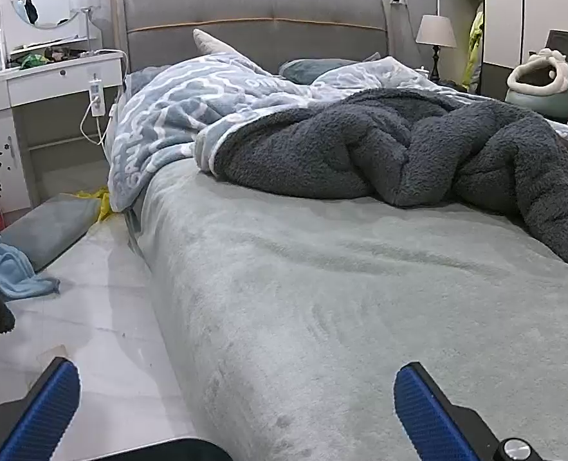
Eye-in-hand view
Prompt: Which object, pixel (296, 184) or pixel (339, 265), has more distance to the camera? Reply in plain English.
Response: Between pixel (296, 184) and pixel (339, 265), the object deeper in the scene is pixel (296, 184).

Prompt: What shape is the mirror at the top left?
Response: Rounded

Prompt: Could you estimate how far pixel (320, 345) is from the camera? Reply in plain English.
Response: Pixel (320, 345) has a depth from the camera of 314 mm.

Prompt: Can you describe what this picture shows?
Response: A bedroom with an unmade bed covered by a grey sheet and rumpled blankets, a white table on the left, cloth items on the pale floor, and blue and black gripper fingers at the bottom.

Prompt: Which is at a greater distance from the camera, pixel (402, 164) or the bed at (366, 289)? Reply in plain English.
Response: Comparing pixel (402, 164) with the bed at (366, 289), the object at greater depth is pixel (402, 164).

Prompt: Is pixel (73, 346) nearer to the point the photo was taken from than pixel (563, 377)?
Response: no

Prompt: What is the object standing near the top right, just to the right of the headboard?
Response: It is a table lamp with a pale shade and a dark base.

